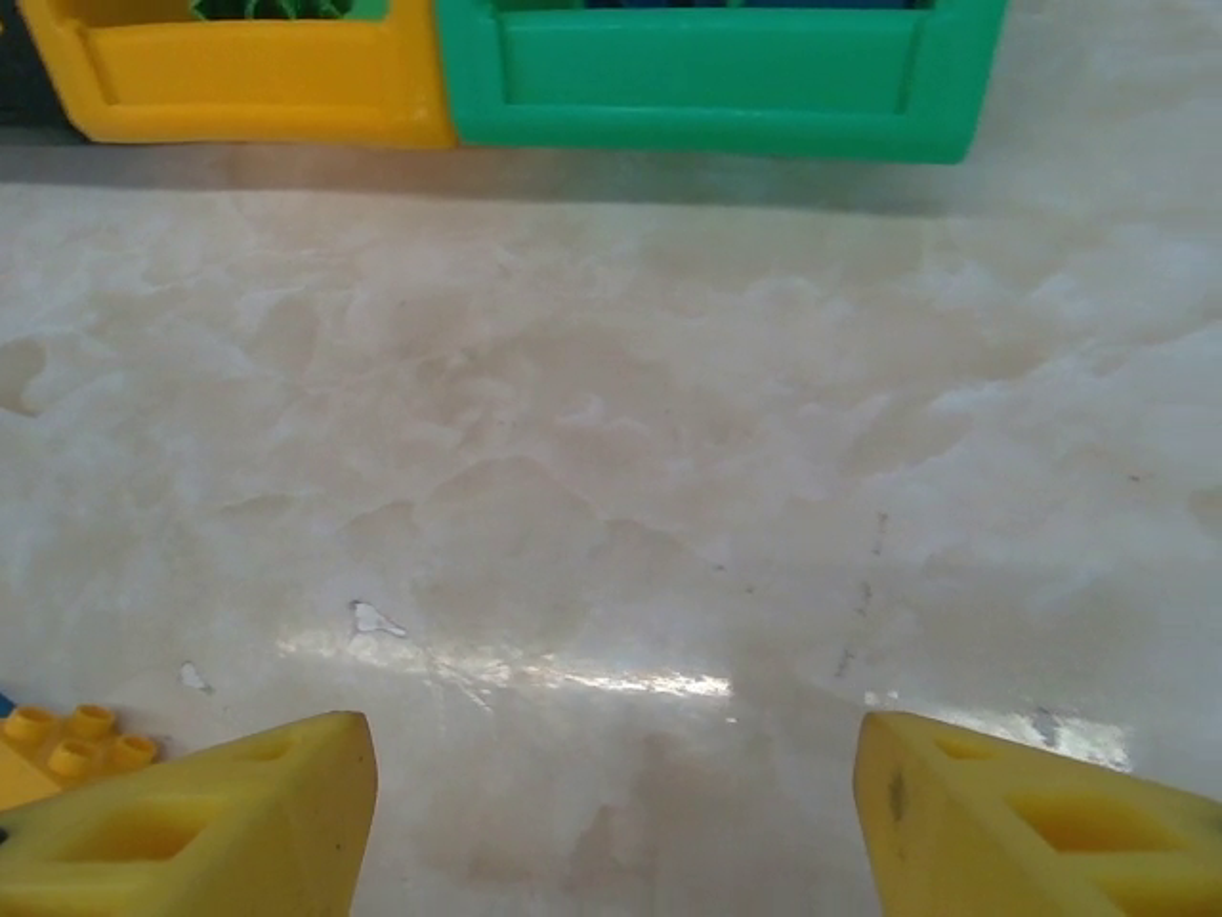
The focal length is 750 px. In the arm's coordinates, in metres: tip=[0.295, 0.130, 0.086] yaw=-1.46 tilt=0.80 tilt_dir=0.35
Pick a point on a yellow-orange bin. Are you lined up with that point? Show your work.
Yellow-orange bin: pixel (142, 71)
Going straight down, the gripper lands at: (697, 733)
Gap right in the picture ≈ -0.136 m
Gap up in the picture ≈ 0.170 m
Picture right, in the arm's axes = (cos(yaw), sin(yaw)) = (cos(-1.46), sin(-1.46)) = (0.111, -0.994)
Picture up, in the arm's axes = (-sin(yaw), cos(yaw)) = (0.994, 0.111)
Move = gap right × picture right + gap up × picture up = -0.136 × (0.111, -0.994) + 0.170 × (0.994, 0.111) = (0.154, 0.154) m
Target = tip + move = (0.295, 0.130) + (0.154, 0.154) = (0.449, 0.284) m
Distance to move = √(0.154² + 0.154²) = 0.218 m
Lined up (within 0.02 m)? 0.218 ≥ 0.02, so no
